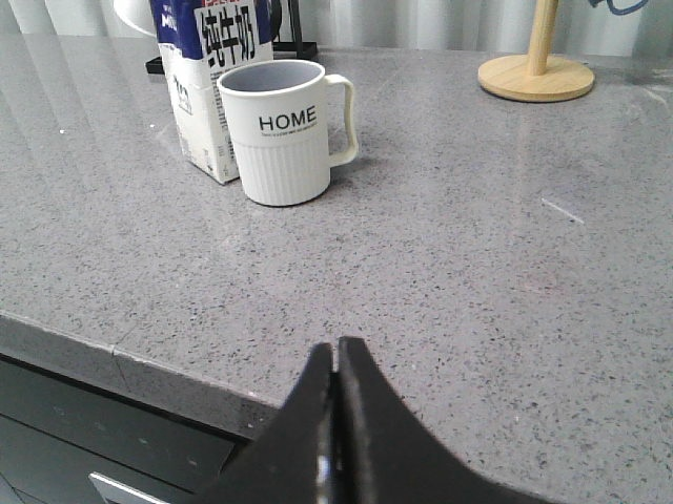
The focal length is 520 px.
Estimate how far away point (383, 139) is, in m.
0.518
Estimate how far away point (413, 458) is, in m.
0.069
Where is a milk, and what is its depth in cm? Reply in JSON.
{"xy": [205, 89], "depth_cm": 41.2}
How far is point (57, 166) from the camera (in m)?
0.524
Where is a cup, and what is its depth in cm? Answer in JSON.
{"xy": [283, 131], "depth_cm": 38.1}
